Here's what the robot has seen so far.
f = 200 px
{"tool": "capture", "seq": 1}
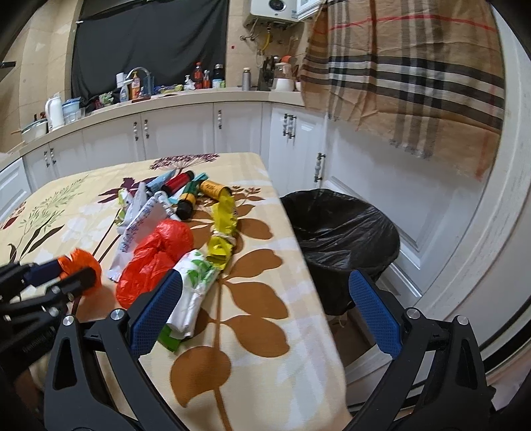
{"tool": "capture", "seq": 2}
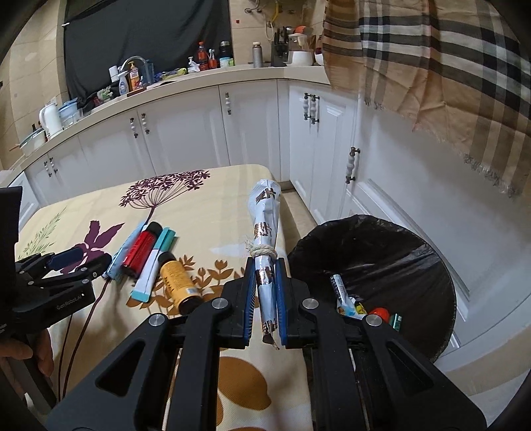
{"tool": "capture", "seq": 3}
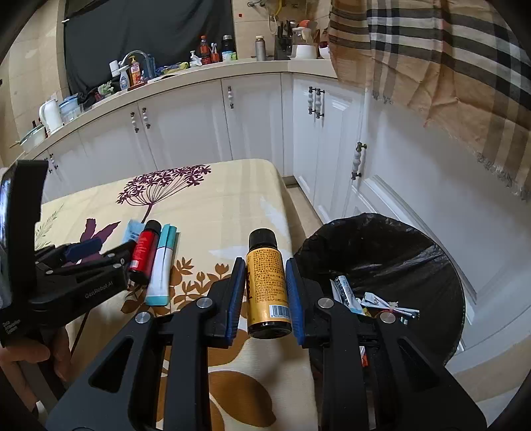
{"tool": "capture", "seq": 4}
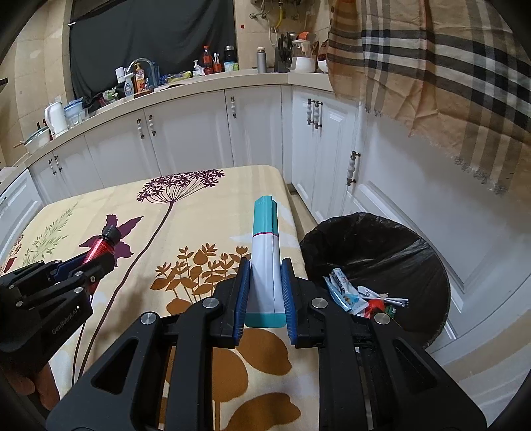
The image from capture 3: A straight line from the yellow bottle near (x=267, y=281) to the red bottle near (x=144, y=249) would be five inches long.
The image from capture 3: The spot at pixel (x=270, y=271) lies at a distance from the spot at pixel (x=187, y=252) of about four inches.
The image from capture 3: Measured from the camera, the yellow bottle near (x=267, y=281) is four inches away.
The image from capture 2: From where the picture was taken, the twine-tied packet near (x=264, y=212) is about five inches away.
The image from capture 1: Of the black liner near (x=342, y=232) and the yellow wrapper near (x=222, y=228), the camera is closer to the yellow wrapper.
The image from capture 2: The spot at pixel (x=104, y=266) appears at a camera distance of six inches.
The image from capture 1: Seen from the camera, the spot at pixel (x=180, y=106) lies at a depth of thirty-eight inches.
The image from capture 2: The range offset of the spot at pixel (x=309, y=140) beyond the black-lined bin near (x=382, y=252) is twenty inches.
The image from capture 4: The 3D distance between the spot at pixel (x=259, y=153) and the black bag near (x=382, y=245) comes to thirty-seven inches.
